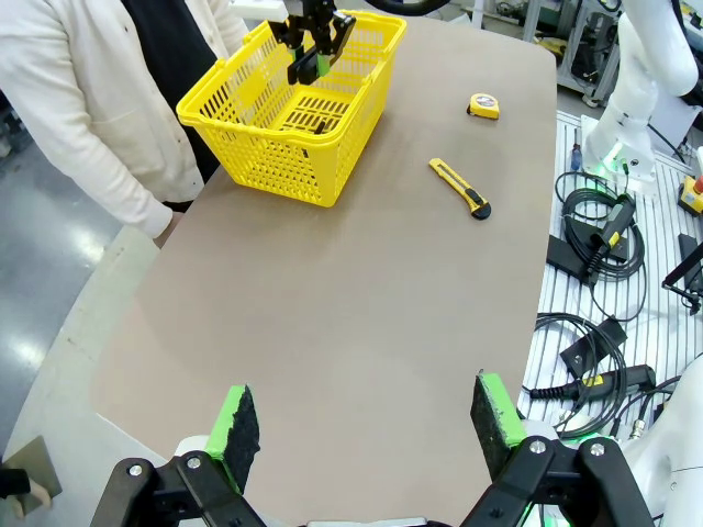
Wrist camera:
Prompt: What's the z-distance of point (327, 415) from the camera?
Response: 49 cm

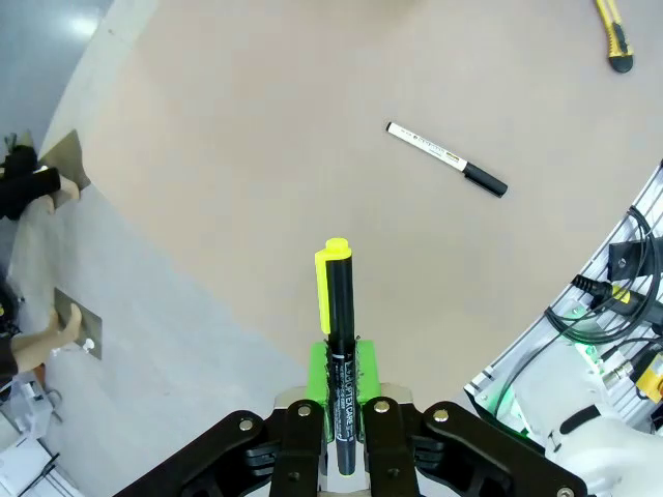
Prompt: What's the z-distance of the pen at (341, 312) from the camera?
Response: 13 cm

